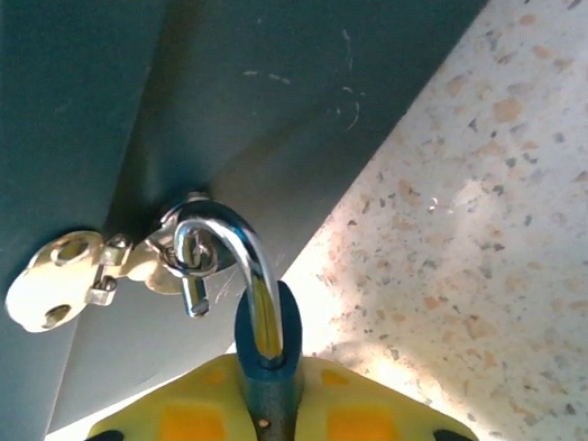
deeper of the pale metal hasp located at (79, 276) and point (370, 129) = Point (370, 129).
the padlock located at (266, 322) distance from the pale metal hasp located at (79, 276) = 3.0 centimeters.
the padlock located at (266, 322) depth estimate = 6.9 centimeters.
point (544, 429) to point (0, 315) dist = 9.4 centimeters.
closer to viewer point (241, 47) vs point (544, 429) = Point (241, 47).
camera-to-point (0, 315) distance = 6.4 centimeters.
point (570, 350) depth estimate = 7.6 centimeters.
